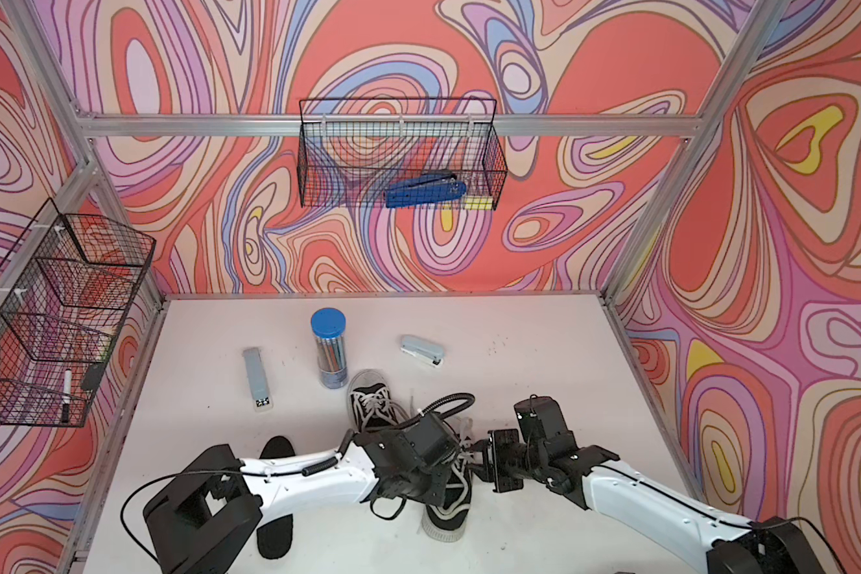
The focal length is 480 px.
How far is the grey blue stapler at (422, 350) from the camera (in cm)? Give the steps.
Endpoints: (400, 339), (445, 361)
Actual size ≈ 11.3 cm
Apparent size = √((445 - 400)² + (361 - 339)²) = 50 px
Depth = focal length · actual size / apparent size = 480 · 11.3 / 50 = 108.5 cm
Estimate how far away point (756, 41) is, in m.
0.79
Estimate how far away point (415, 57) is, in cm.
84.9
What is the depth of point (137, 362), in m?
1.15
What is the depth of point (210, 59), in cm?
84.7
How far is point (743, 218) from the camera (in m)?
0.82
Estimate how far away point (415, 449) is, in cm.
65.7
